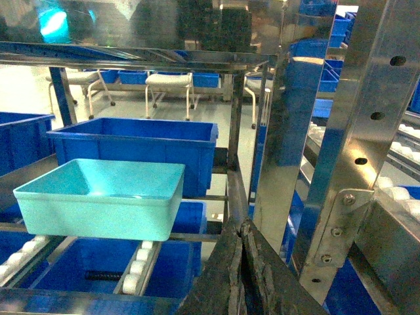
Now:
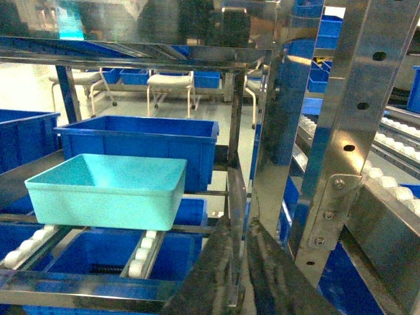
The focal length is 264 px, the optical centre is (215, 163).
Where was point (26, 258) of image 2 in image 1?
[14, 273]
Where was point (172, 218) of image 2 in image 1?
[170, 226]
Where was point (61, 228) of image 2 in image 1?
[52, 239]
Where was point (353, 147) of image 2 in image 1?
[365, 160]
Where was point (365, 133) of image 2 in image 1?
[380, 145]
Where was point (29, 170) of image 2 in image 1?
[19, 177]
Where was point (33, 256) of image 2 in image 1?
[23, 269]
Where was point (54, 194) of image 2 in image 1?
[44, 204]
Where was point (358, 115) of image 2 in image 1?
[372, 126]
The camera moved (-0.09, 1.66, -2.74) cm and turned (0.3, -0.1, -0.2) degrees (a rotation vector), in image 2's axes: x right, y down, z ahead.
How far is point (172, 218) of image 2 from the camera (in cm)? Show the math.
Match in image 1: (170, 226)
Lens distortion: small
Without the rotation = (170, 226) rotated by (-0.3, 0.1, 0.2) degrees = (170, 227)
Parallax in y = 227 - 218 = 9 px, too small to triangulate
Estimated depth: about 59.0 cm
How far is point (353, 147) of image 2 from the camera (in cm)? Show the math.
Match in image 1: (365, 160)
Lens distortion: small
Without the rotation = (365, 160) rotated by (-0.3, 0.1, 0.2) degrees = (366, 162)
Parallax in y = 162 - 147 = 15 px
Pixels from centre = 162 - 163 = -1 px
Depth = (focal length * move down - pixels from centre * move ahead) / parallax = (264 * 1.66 - (-1) * (-2.74)) / 15 = (438.24 - 2.74) / 15 = 435.5 / 15 = 29.0 cm
